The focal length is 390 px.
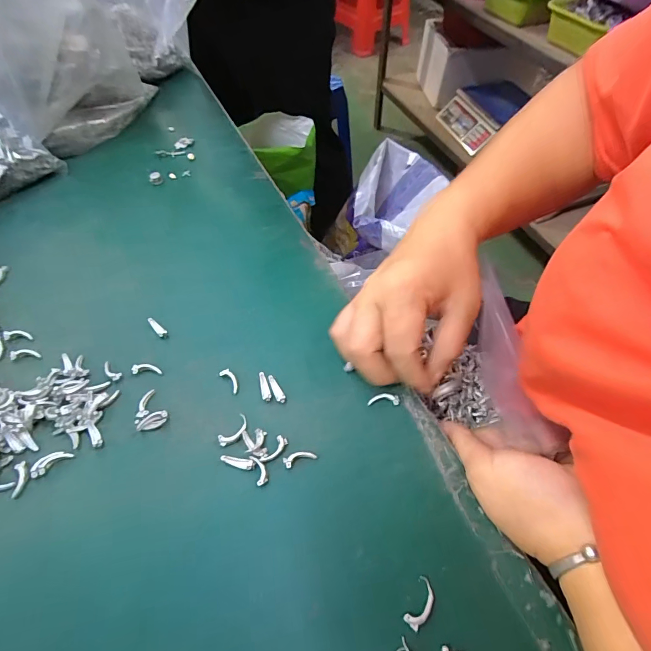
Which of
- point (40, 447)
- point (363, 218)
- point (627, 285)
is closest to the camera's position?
point (627, 285)

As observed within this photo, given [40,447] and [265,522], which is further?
[40,447]

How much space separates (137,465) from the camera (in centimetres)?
24.0

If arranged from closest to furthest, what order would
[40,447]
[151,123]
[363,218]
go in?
[40,447], [151,123], [363,218]

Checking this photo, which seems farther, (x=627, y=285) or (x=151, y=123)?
(x=151, y=123)

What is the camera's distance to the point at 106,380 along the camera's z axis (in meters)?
0.272

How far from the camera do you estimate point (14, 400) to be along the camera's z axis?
25.8 centimetres

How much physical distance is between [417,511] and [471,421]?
0.403 feet

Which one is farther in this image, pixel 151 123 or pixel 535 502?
pixel 151 123

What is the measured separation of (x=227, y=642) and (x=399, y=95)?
69.03 inches

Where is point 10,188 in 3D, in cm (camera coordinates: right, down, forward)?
(-31.2, -13.6, 39.2)

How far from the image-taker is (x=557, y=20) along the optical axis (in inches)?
34.19

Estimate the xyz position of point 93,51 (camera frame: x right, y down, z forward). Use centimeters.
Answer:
(-23.2, -27.5, 39.9)

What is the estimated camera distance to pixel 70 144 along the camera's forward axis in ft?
1.408

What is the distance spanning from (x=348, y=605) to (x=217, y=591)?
68 mm

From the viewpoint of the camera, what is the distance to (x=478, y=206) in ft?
0.889

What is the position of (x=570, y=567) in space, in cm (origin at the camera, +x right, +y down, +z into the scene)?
(11.5, 11.3, 18.0)

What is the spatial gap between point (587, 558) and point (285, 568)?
0.146 m

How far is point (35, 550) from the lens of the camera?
0.707ft

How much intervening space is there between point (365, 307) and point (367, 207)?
0.492m

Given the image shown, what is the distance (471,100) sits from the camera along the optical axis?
1333 mm

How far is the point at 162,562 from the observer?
0.209m

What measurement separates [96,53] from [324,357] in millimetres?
393
